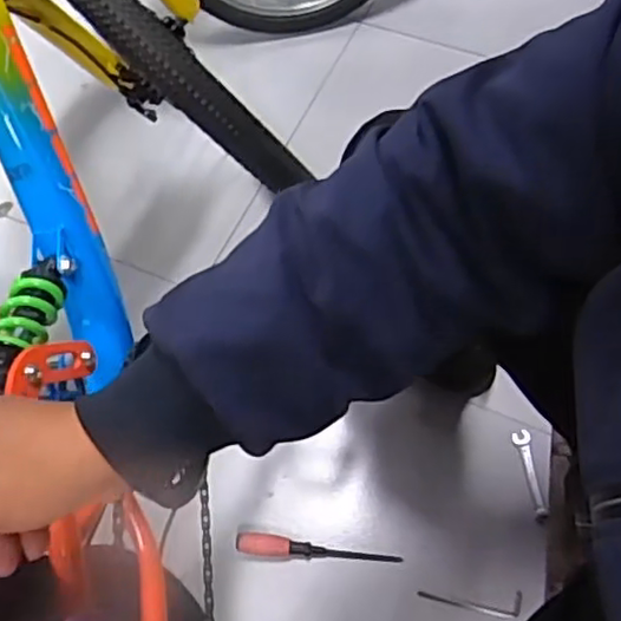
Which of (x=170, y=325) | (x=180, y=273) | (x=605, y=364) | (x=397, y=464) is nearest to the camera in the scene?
(x=605, y=364)

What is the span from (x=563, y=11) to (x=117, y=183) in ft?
2.625

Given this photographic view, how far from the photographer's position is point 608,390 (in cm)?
33.5

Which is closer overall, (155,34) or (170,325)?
(170,325)

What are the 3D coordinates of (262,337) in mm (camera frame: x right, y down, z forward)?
(-24, 13, 380)

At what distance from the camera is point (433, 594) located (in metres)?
0.886

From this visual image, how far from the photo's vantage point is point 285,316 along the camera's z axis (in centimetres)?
38.3

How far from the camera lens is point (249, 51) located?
1324 millimetres

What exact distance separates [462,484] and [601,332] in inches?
25.84

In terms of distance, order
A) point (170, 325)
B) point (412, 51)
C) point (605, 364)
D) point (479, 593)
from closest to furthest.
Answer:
point (605, 364) → point (170, 325) → point (479, 593) → point (412, 51)

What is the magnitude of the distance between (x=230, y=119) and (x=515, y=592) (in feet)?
2.064

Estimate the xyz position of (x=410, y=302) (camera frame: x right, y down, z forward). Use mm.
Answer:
(53, -4, 402)

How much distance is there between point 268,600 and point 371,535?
0.148 meters

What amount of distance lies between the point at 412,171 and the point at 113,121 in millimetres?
949

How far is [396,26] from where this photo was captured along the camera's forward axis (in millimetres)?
1324

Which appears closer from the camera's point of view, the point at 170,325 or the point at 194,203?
the point at 170,325

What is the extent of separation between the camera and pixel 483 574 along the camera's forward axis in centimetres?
89.4

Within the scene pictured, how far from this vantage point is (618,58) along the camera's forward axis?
0.324m

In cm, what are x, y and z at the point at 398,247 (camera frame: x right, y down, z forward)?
(4.6, -3.3, 39.5)

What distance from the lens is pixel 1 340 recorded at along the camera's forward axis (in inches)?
21.93

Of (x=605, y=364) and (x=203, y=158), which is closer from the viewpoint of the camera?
(x=605, y=364)

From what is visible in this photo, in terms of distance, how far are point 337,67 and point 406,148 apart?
0.959 m

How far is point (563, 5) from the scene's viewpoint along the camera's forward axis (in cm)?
128.1
